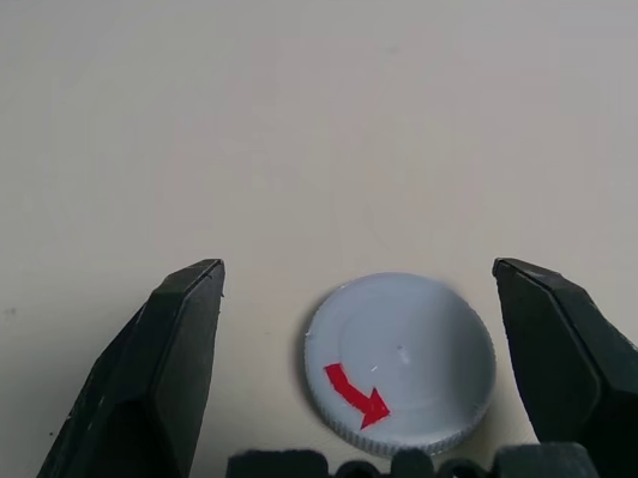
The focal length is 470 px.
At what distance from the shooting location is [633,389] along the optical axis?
0.242 feet

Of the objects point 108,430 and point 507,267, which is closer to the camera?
point 108,430

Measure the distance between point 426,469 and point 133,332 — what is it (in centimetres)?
5.5

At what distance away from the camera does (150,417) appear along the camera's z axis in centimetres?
7.3

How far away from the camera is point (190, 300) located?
0.095m

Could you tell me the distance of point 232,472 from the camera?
0.061m

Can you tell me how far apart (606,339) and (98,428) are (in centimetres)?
8.5

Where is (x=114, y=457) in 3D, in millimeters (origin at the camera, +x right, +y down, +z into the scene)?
(-31, 33, 69)

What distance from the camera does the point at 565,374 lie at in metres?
0.086

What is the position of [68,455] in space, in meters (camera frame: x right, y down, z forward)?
(-0.035, 0.030, 0.064)

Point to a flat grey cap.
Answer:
(399, 363)

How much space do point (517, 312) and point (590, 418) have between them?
0.033 meters

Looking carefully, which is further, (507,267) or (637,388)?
(507,267)

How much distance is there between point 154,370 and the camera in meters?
0.076

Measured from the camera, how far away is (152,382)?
0.243 feet

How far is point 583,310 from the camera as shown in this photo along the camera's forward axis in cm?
9.1

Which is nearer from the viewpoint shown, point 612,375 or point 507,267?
point 612,375
